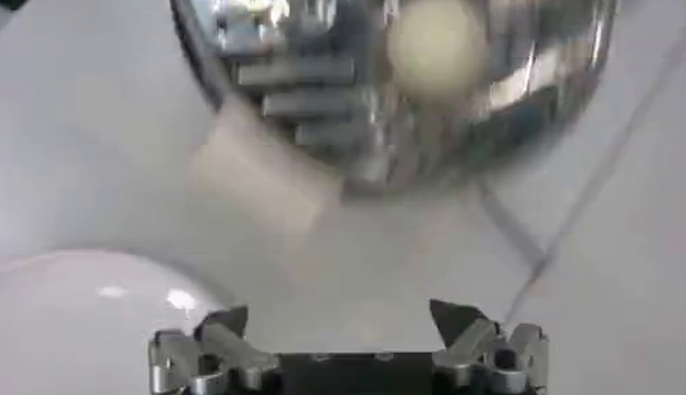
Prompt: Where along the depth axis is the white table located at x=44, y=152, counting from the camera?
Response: 40cm

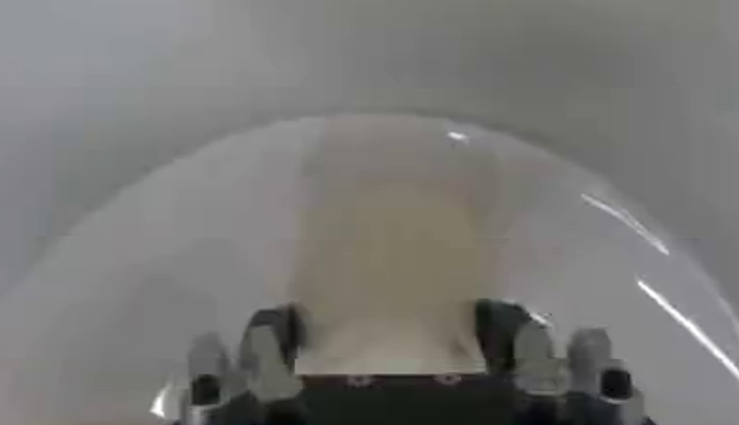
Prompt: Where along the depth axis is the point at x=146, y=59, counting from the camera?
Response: 24cm

